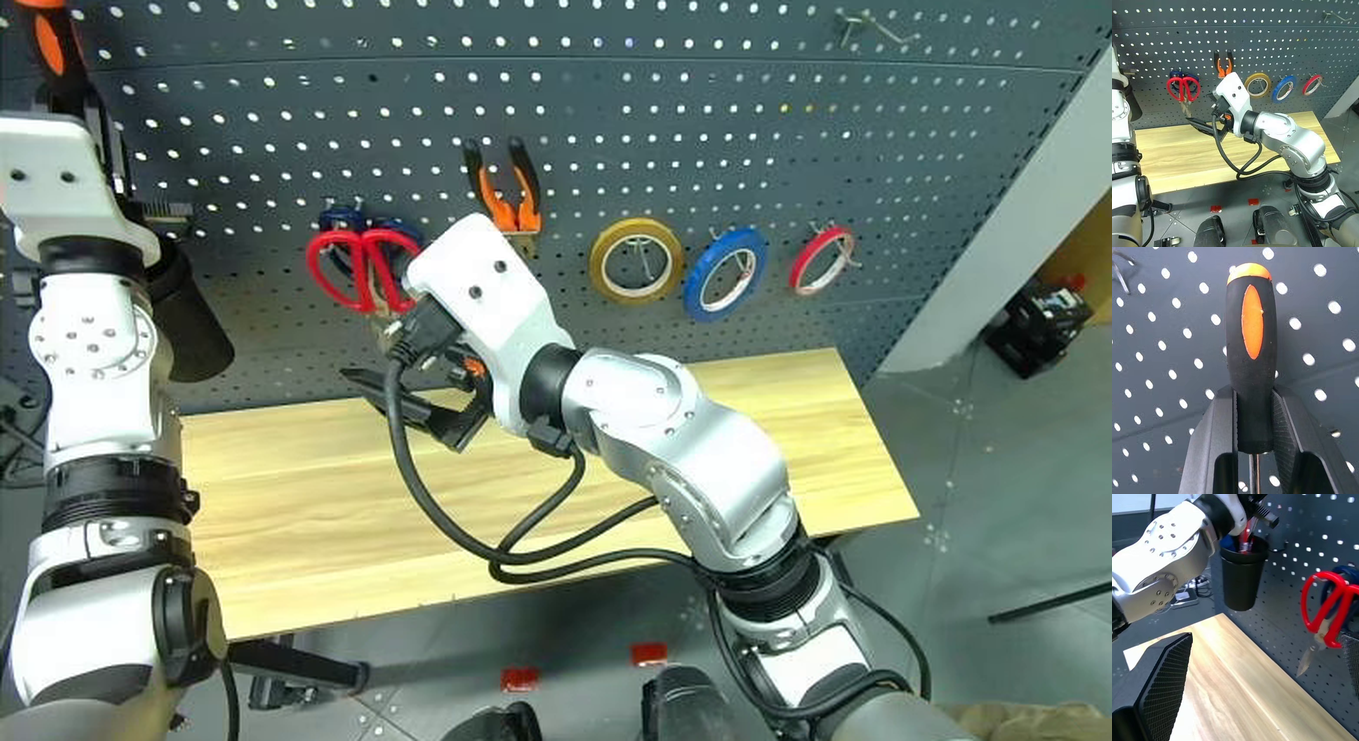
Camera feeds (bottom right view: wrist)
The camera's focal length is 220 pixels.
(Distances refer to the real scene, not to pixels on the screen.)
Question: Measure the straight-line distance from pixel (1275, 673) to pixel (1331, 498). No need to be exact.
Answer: About 35 cm.

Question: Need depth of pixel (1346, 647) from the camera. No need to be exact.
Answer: About 10 cm.

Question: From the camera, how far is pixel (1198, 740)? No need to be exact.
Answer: About 37 cm.

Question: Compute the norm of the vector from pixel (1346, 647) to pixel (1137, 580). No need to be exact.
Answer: About 17 cm.

